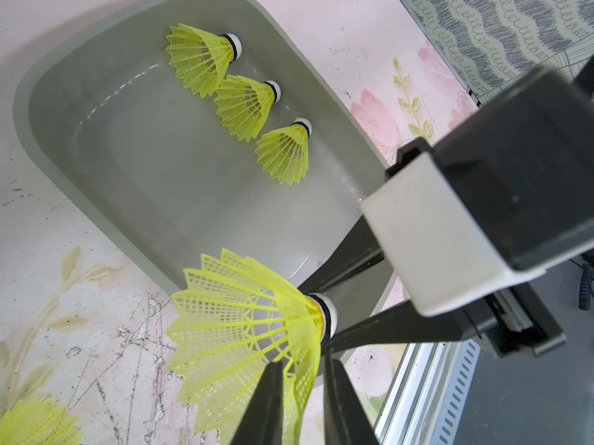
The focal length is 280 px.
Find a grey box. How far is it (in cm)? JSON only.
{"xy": [20, 104], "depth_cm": 19.9}
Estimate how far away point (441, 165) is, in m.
0.06
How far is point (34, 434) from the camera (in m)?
0.22
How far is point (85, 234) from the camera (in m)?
0.25
